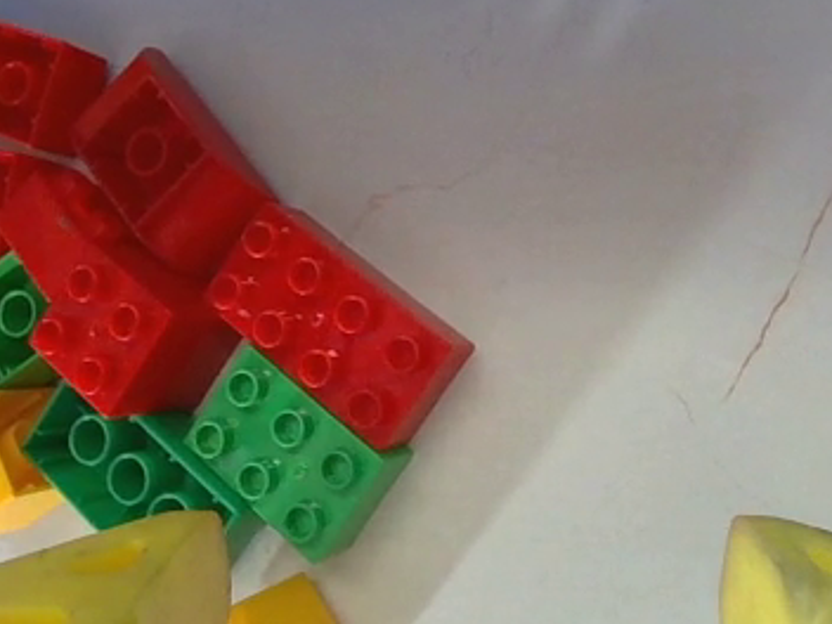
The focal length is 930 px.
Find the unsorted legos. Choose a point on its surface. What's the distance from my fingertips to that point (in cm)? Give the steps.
Where the fingertips would meet: pixel (476, 559), depth ≈ 9.4 cm
Unsorted legos: pixel (161, 299), depth ≈ 22.5 cm
Ahead = object depth − fingertip depth = 22.5 − 9.4 = 13.1 cm
Right of the fingertips ≈ -7.5 cm
Down from the fingertips ≈ -1.6 cm
Total distance = √(ahead² + right² + down²) = √(13.1² + (-7.5)² + (-1.6)²) = 15.2 cm
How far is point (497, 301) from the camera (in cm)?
23.5
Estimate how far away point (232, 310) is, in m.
0.235
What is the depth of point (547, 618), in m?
0.222
